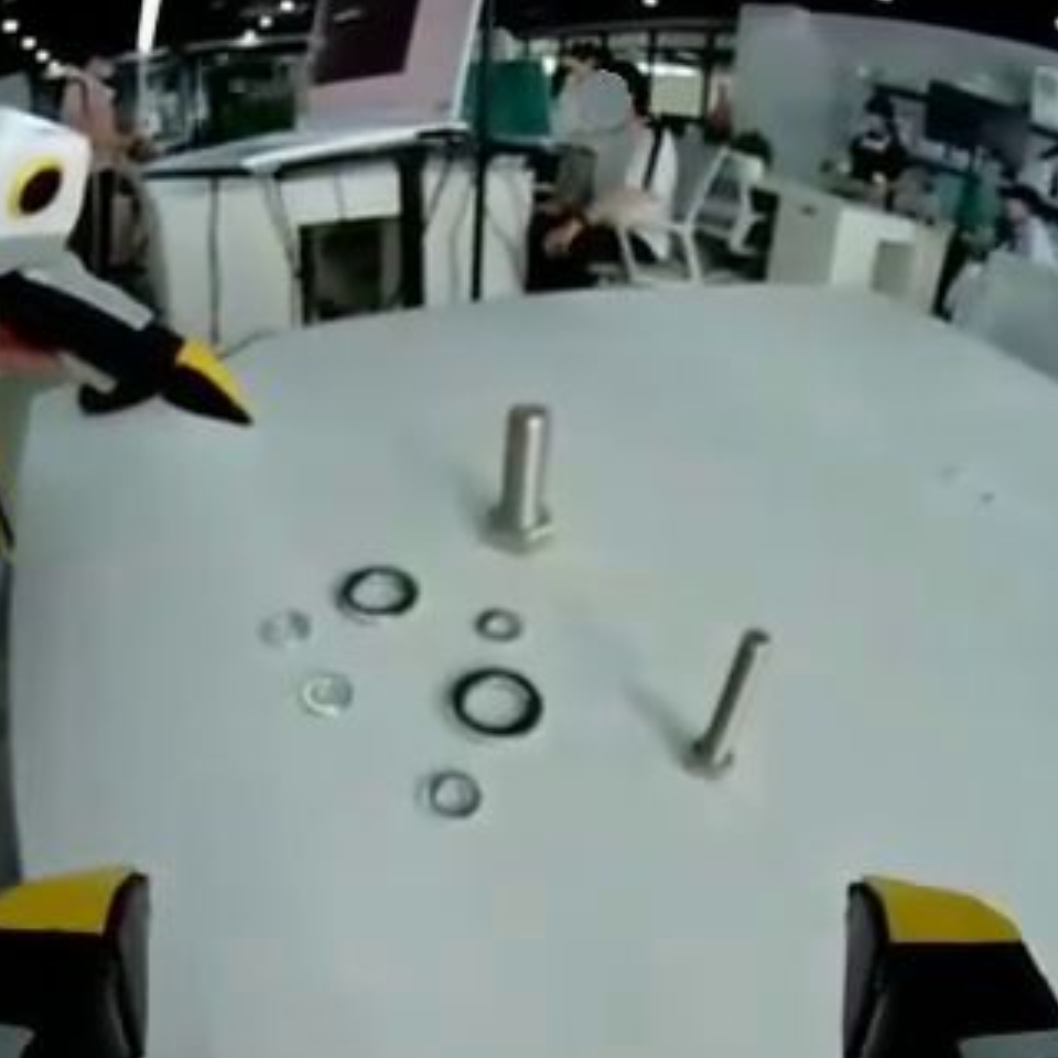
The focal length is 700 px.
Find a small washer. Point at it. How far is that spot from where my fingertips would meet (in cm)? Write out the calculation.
Where the fingertips would meet: pixel (486, 904), depth ~ 12.5 cm
Small washer: pixel (494, 702), depth ~ 25.5 cm
Ahead = object depth - fingertip depth = 25.5 - 12.5 = 13.0 cm
Right of the fingertips ~ 0.6 cm
Down from the fingertips ~ -1.8 cm
Straight-line distance = sqrt(ahead**2 + right**2 + down**2) = sqrt(13.0**2 + 0.6**2 + (-1.8)**2) = 13.1 cm
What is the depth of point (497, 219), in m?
1.909
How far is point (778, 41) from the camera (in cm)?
291.4
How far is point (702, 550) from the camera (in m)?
0.335
